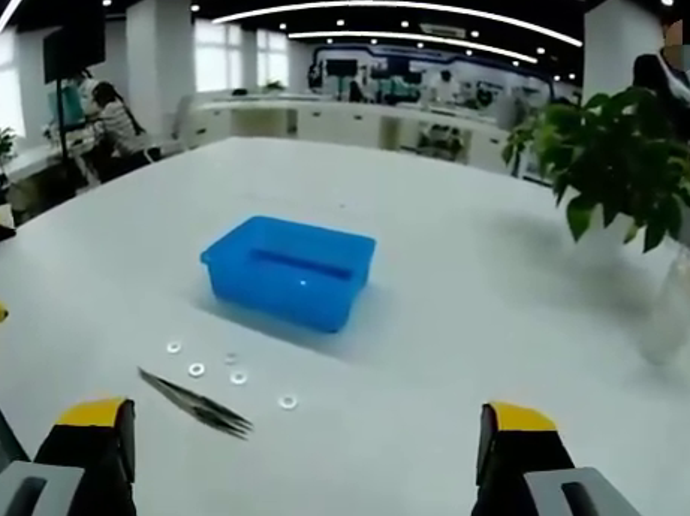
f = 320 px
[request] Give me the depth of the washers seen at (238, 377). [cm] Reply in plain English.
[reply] The estimated depth of the washers seen at (238, 377) from the camera is 25.0cm.
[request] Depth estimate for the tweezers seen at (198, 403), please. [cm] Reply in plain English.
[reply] The distance between the lens and the tweezers seen at (198, 403) is 22.0cm.
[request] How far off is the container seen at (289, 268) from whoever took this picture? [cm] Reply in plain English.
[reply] The container seen at (289, 268) is at a depth of 39.6cm.
